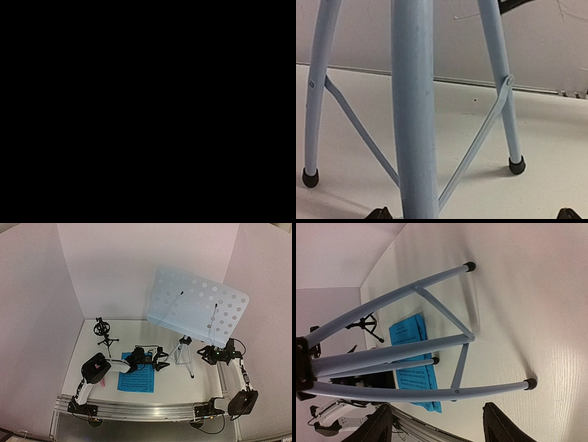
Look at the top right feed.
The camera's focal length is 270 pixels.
Taking depth into account, what's the distance between pixel (454, 139) and the stand leg at (415, 98)?
A: 12.4 centimeters B: 19.1 centimeters C: 29.3 centimeters
C
Give me the range from the camera to pixel (485, 170).
A: 13.4 centimeters B: 49.0 centimeters C: 20.7 centimeters D: 31.8 centimeters
D
What is the distance between the camera and pixel (346, 213)?
A: 63.7 centimeters B: 40.5 centimeters C: 25.7 centimeters D: 100.1 centimeters
C
I want to know how far the stand leg at (415, 98) is from the camera.
A: 12.2 centimeters B: 7.8 centimeters
B
At what distance from the camera does pixel (454, 139) appear?
A: 24.1 centimeters B: 36.7 centimeters
B
